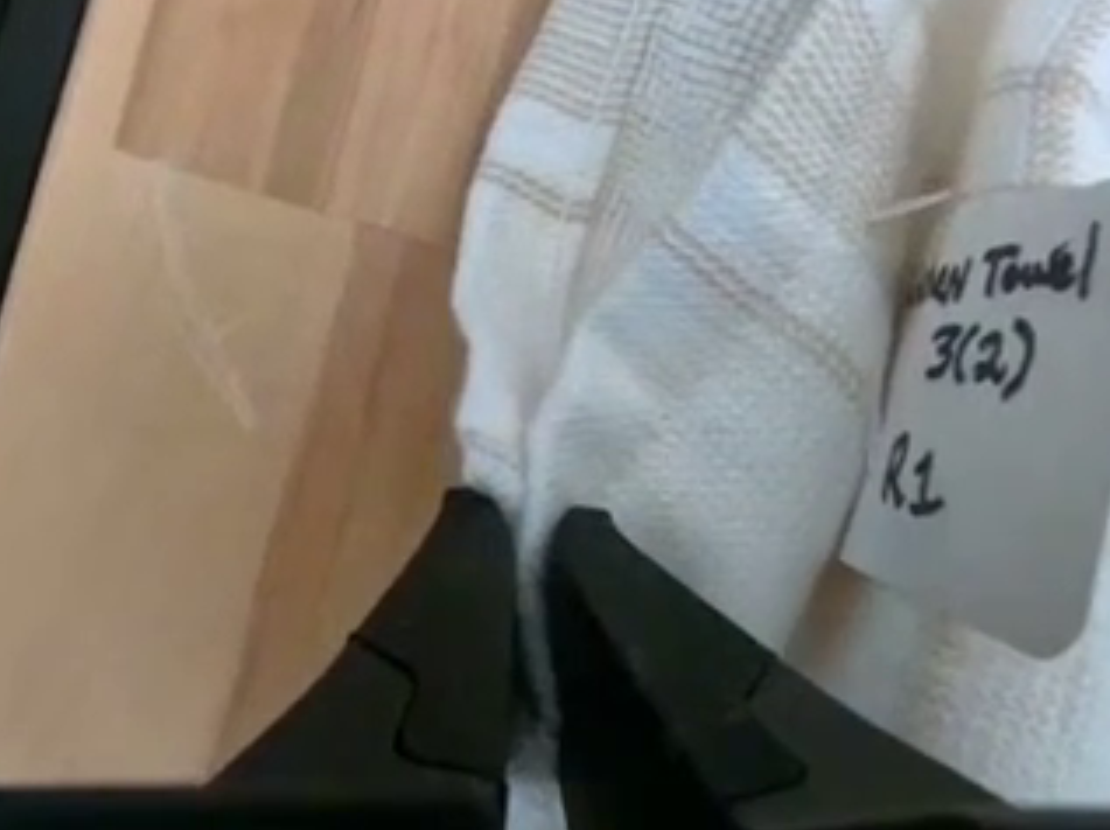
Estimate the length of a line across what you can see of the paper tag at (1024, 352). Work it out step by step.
True span ≈ 4.0 cm
Edge pixels: (953, 616), (1069, 187)
Span in pixels = √((1069 − 953)² + (616 − 187)²) = 444 px
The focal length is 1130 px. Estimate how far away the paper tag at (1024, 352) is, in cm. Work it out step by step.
Depth = focal length × true span / span in pixels = 1130 × 4.0 / 444 = 10.2 cm
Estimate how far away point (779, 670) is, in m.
0.072
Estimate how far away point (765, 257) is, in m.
0.117
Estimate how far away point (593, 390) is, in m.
0.116
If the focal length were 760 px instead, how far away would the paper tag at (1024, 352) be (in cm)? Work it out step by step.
Depth = focal length × true span / span in pixels = 760 × 4.0 / 444 = 6.8 cm
